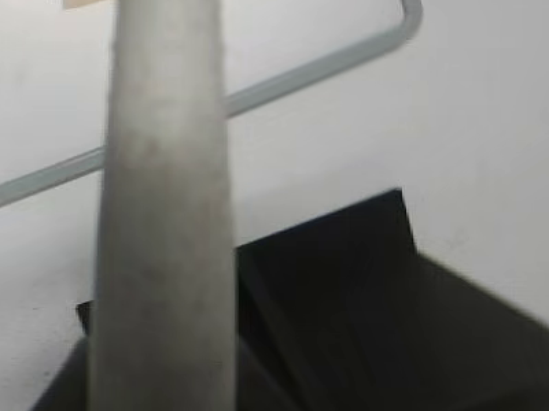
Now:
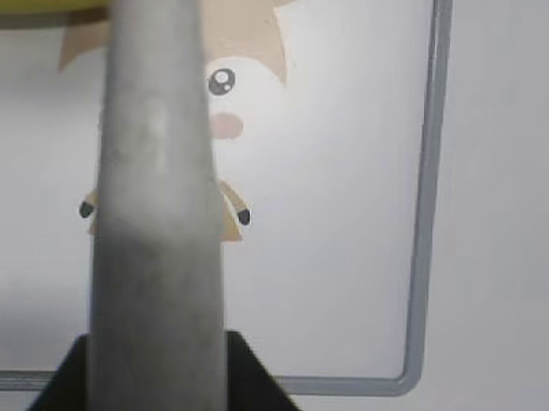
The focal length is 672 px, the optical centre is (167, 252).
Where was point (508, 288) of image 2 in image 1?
out of view
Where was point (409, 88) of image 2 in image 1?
out of view
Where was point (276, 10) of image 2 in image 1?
out of view
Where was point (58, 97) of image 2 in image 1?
out of view
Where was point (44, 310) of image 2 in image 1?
[65, 103]
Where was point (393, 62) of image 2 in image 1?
out of view
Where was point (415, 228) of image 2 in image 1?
out of view
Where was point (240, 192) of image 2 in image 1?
out of view
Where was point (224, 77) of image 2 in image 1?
out of view
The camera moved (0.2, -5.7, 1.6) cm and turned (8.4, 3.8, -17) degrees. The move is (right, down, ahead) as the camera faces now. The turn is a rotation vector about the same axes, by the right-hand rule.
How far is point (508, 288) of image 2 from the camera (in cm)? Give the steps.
In image 1: out of view, so can't triangulate
Estimated depth ≈ 28.5 cm
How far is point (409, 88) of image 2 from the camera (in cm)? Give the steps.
In image 1: out of view, so can't triangulate
Estimated depth ≈ 26.7 cm
